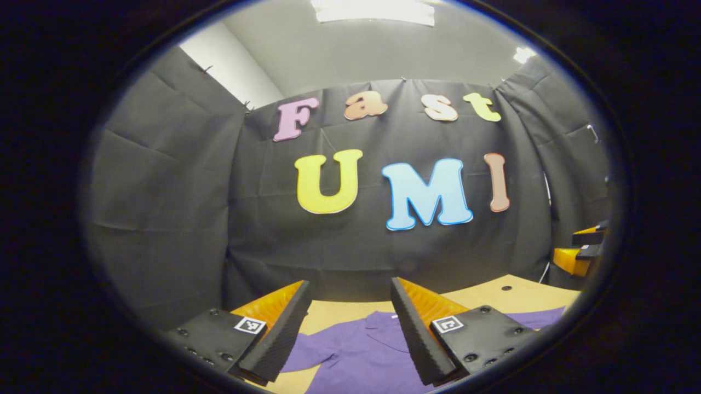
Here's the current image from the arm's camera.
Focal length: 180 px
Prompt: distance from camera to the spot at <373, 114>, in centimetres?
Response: 74.5 cm.

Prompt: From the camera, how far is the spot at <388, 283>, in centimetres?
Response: 63.5 cm.

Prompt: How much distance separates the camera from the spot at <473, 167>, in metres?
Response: 0.607 m.

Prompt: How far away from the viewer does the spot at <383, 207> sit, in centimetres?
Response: 68.1 cm.

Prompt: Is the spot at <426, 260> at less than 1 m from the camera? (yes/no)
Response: Yes.

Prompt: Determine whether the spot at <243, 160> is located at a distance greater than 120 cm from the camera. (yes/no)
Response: No.

